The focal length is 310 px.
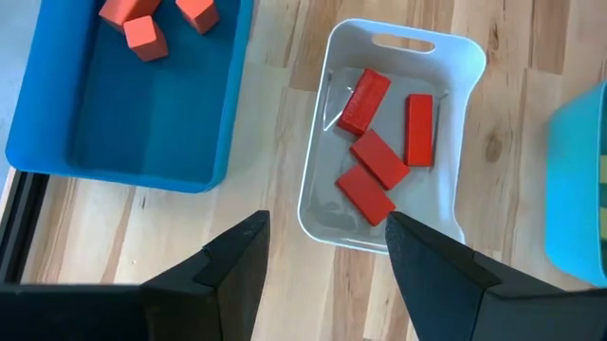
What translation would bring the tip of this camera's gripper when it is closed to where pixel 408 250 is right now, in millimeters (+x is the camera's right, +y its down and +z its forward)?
(19, 3, -23)

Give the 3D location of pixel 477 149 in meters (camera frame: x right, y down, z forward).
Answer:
(0.188, -0.027, 0.335)

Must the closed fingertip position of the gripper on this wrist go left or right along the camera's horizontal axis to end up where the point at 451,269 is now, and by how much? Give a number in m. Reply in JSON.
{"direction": "right", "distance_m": 0.022}

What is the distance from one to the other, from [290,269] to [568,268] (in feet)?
0.882

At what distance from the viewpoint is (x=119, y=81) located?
33.8 centimetres

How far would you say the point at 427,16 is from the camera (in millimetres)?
350

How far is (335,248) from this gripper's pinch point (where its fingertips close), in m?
0.222

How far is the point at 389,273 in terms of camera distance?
0.321 m

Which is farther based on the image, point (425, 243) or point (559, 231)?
point (559, 231)

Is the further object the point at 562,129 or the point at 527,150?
the point at 527,150

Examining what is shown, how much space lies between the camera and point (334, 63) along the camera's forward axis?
325mm

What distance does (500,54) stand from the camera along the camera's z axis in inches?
13.61

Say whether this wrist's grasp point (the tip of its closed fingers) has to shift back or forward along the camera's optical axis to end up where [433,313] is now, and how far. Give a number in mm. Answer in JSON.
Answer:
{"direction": "back", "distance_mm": 35}

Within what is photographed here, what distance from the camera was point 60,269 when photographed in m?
0.318

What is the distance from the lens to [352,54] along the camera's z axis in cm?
31.2

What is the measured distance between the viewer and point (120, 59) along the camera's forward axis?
341 millimetres

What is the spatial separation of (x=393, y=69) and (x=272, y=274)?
252 mm

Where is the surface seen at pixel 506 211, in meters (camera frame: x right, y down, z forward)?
(0.216, 0.041, 0.328)

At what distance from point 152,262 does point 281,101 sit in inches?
8.63

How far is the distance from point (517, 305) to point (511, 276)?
1.6 cm

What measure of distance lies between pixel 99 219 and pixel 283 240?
0.197 m

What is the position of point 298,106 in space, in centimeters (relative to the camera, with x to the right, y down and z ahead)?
(-0.8, -7.4, 33.8)

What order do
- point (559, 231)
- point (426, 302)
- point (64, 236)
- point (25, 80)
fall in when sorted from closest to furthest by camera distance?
point (426, 302)
point (25, 80)
point (559, 231)
point (64, 236)

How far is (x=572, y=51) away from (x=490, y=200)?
0.198m

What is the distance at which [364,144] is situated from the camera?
1.036 ft

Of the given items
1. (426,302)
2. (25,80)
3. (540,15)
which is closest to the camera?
(426,302)
